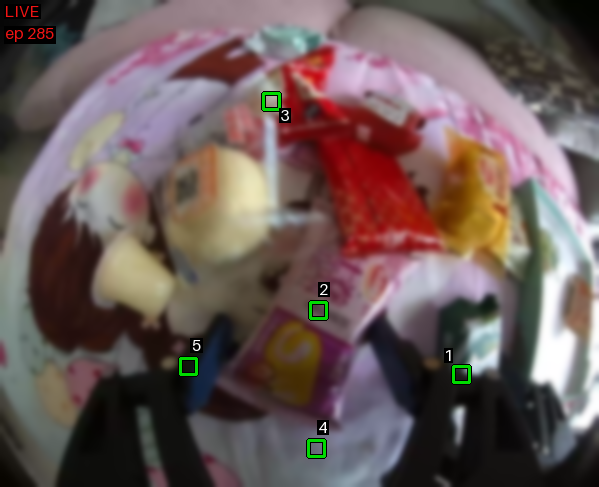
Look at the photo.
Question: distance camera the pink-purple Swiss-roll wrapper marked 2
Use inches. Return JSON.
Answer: {"answer_in": 3.5}

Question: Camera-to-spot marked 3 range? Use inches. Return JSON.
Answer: {"answer_in": 4.0}

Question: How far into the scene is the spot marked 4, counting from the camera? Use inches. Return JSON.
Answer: {"answer_in": 3.9}

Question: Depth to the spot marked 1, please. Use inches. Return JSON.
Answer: {"answer_in": 2.4}

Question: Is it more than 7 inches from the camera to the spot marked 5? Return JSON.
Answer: {"answer": false}

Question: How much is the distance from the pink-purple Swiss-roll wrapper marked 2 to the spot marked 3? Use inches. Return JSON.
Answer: {"answer_in": 4.2}

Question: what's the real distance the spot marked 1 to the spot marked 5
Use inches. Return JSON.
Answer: {"answer_in": 4.0}

